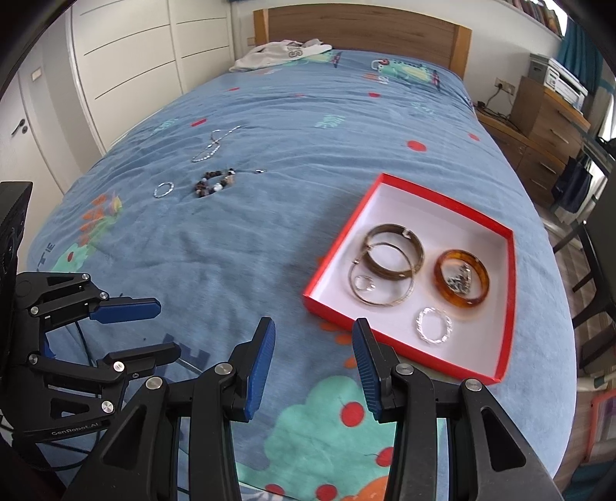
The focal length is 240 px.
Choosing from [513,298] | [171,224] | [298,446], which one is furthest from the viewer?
[171,224]

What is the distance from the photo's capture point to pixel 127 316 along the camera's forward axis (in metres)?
0.134

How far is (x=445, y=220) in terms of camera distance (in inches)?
11.28

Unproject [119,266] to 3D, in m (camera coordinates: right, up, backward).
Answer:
(-0.289, -0.006, -0.267)

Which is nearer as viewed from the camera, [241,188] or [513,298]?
[513,298]

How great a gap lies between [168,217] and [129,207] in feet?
0.405

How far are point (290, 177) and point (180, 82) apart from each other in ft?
5.131

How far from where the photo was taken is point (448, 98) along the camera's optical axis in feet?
2.576

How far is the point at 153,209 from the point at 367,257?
13.55 inches

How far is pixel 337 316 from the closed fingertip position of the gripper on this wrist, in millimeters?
74

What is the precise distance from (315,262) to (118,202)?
0.423 metres

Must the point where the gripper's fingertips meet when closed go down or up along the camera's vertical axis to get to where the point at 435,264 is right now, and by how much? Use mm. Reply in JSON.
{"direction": "up", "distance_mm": 34}

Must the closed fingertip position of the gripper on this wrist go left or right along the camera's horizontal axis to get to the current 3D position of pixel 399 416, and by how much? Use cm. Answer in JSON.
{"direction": "right", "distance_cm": 2.7}

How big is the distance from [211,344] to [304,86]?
854 mm

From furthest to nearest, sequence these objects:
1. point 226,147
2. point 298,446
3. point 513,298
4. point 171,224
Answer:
point 226,147 > point 171,224 > point 513,298 > point 298,446

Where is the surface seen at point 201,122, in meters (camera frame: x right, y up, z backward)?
(-0.300, 0.376, -0.505)

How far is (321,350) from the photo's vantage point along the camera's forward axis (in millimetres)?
207

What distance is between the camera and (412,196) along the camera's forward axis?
0.958ft

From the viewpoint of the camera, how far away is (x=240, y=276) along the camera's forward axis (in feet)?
0.804

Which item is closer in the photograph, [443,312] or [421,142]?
[443,312]

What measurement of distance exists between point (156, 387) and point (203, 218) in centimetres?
27.9

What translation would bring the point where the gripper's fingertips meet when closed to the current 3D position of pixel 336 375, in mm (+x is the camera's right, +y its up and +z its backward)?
(19, -64, -64)

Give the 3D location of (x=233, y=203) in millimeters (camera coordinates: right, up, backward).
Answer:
(-110, 82, -309)

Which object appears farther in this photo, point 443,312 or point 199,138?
point 199,138

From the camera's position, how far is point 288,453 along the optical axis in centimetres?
15.2

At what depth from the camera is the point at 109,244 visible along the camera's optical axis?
29.0 cm

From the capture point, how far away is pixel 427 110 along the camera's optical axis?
59.4 centimetres
